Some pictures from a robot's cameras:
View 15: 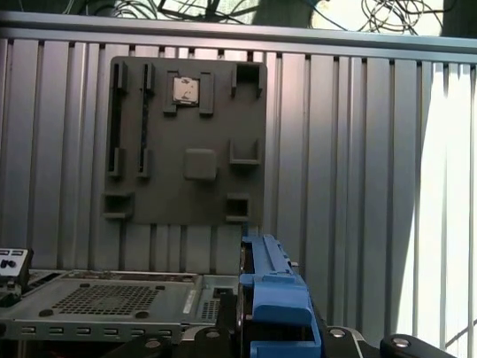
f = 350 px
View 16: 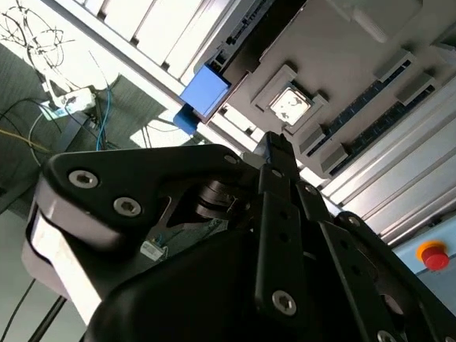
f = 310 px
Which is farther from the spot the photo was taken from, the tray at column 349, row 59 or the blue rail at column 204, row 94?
tray
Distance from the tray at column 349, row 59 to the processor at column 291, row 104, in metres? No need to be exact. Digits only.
0.07
